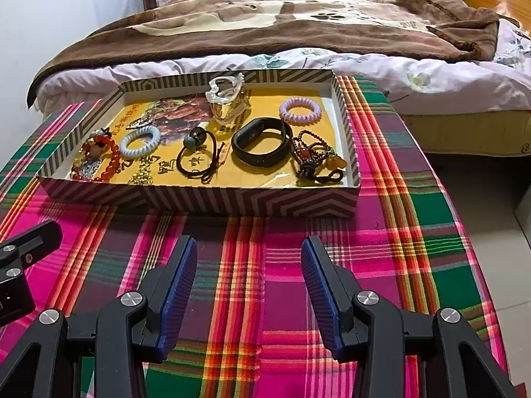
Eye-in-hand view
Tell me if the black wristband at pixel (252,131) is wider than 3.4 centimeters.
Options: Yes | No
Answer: Yes
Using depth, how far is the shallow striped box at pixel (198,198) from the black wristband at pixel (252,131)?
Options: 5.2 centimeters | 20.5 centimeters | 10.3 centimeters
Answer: 10.3 centimeters
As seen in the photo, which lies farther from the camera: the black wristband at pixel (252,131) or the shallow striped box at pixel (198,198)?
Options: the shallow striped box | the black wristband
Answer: the black wristband
